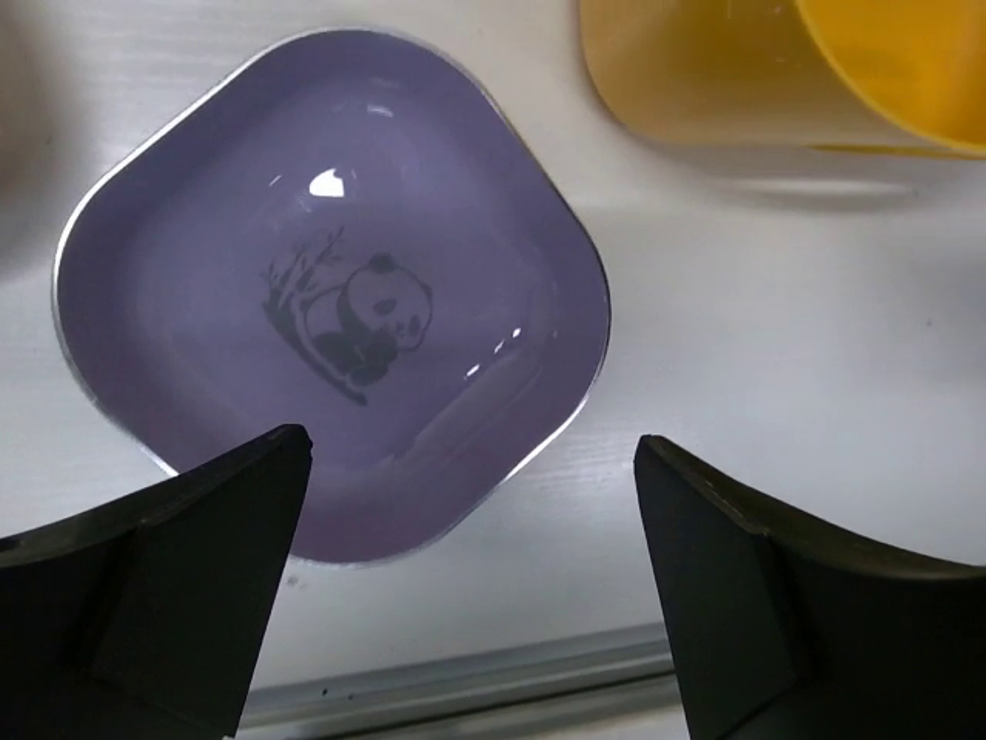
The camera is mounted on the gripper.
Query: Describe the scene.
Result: A shallow purple dish with rounded corners and a panda design sits on a pale surface. Part of a yellow, cup-like object is visible at the top right. Two dark gripper fingers reach in from the bottom corners.
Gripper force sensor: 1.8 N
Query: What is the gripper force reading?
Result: 1.8 N
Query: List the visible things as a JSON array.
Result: ["purple dish with panda design", "yellow cup-like object", "dark gripper fingers", "pale surface"]
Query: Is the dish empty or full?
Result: Empty
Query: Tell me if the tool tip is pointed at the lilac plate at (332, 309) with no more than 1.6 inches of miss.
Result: no
